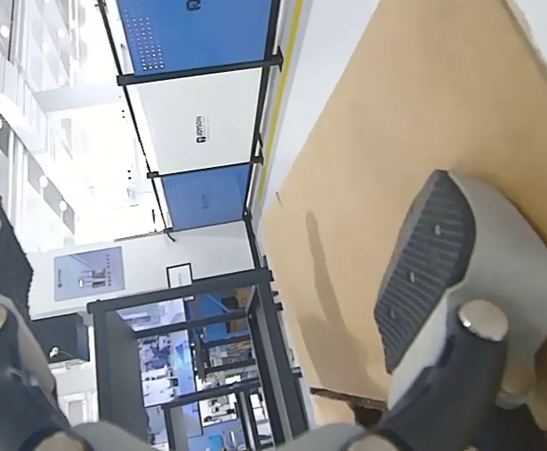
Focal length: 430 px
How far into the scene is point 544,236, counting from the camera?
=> 8.9 centimeters
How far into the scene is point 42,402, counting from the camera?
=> 7.1 centimeters
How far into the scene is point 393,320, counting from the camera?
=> 9.9 centimeters
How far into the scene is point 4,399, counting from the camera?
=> 6.8 centimeters
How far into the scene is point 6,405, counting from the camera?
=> 6.7 centimeters
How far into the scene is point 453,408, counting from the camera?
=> 7.0 centimeters
